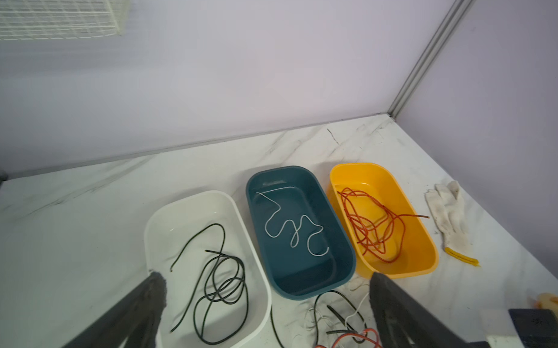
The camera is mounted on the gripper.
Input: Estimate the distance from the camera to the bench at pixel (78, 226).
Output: about 39.3cm
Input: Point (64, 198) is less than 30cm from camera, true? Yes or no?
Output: no
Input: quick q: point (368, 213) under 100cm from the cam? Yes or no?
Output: yes
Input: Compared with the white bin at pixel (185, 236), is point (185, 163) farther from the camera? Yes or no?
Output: yes
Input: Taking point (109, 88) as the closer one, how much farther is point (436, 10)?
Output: about 16.6cm
